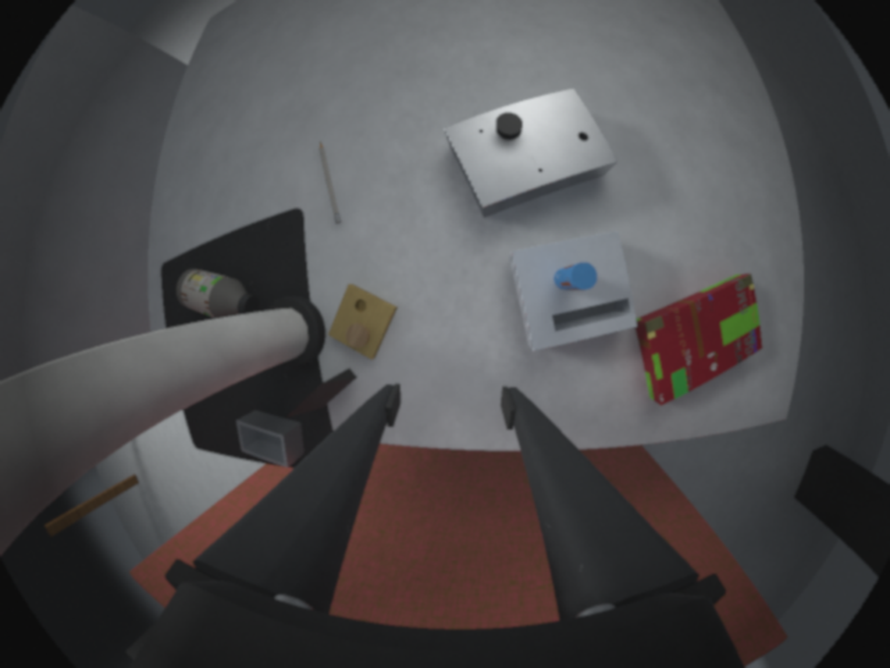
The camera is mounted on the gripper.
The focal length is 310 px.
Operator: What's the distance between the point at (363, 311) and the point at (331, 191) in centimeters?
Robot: about 15.3 cm
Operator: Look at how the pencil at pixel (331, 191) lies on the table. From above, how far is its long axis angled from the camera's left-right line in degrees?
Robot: about 73°
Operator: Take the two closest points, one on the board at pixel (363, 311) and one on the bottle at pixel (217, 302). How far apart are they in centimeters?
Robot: about 11.2 cm
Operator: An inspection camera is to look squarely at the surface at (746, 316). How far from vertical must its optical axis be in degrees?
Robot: about 0°
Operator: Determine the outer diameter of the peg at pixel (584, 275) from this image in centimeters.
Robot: about 2.1 cm
